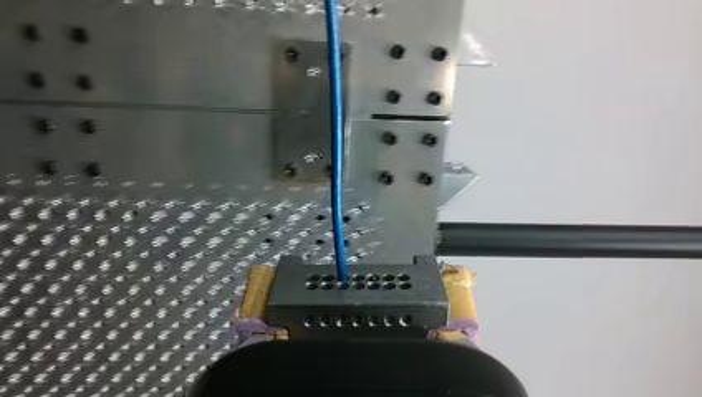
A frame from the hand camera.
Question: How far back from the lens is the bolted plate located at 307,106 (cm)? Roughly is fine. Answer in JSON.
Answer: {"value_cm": 35}

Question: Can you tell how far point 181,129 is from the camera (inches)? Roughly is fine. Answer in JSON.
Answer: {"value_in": 14}

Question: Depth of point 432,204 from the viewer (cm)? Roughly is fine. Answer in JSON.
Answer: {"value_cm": 38}

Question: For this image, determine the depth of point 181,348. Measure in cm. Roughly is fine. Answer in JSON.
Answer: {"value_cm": 41}

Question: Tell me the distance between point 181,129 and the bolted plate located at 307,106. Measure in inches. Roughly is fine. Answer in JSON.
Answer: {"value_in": 4}

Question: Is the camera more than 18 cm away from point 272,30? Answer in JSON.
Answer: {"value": true}

